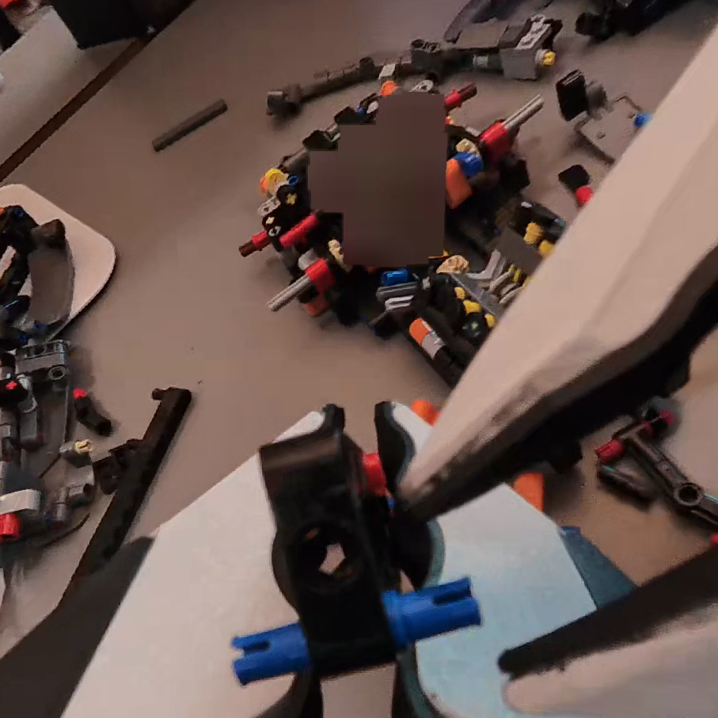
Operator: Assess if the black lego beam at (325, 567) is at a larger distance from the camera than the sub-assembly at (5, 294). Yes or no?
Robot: No
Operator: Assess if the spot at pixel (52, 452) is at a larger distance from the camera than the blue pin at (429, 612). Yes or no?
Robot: Yes
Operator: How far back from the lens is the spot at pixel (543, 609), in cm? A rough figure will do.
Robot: 8 centimetres
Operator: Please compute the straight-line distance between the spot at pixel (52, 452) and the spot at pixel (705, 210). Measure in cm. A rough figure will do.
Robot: 28 centimetres
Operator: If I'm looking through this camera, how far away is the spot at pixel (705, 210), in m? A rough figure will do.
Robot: 0.05 metres
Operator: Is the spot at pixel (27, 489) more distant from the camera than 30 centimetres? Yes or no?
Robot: No
